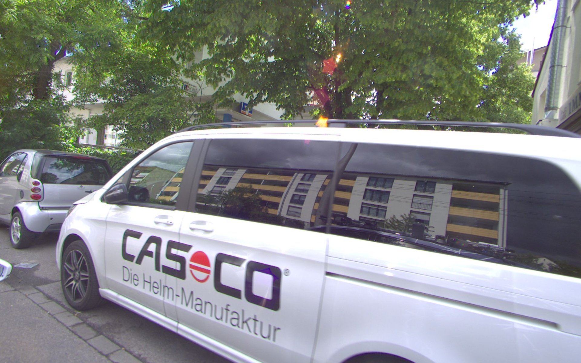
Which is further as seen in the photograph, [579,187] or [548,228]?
[548,228]

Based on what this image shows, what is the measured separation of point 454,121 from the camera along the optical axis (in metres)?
1.55

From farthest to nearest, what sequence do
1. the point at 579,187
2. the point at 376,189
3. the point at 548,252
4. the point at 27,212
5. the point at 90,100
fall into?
the point at 90,100
the point at 27,212
the point at 376,189
the point at 548,252
the point at 579,187

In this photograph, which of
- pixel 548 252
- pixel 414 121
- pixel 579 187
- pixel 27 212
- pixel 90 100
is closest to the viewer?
pixel 579 187

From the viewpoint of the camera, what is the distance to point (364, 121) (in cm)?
181

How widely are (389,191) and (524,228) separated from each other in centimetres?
58

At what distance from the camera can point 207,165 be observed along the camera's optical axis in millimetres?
2213

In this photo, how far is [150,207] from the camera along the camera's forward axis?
8.34ft

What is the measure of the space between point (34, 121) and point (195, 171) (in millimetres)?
9545

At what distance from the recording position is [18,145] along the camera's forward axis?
8.22 metres

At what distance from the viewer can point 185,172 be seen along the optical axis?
2.38 metres

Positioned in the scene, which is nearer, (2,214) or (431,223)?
(431,223)

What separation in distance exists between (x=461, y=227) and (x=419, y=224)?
0.18 m

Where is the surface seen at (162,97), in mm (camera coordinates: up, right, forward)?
(2214, -3230, 7448)

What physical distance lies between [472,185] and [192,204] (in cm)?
182

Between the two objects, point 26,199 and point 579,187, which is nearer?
point 579,187

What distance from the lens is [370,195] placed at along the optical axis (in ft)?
5.20

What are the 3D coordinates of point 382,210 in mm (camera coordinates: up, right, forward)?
(-105, 483, 1583)

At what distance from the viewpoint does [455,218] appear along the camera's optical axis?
1.42m

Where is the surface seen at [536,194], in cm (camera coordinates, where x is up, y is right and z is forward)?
(-2, 108, 132)

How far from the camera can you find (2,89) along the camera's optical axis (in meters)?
7.50

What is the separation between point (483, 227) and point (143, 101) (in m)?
7.67

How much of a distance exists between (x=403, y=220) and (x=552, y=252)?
0.59 metres
